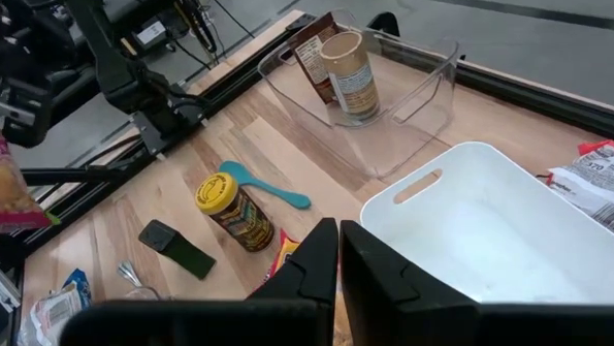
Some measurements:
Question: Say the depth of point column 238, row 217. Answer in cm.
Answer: The depth is 37.9 cm.

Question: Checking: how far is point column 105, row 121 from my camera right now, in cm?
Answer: Point column 105, row 121 sits about 300.1 cm away.

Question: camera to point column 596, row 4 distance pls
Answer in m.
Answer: Roughly 1.799 m.

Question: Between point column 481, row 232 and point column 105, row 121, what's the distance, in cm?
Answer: About 336.1 cm.

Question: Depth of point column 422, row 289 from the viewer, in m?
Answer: It's 0.061 m away.

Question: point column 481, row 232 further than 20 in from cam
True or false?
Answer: false

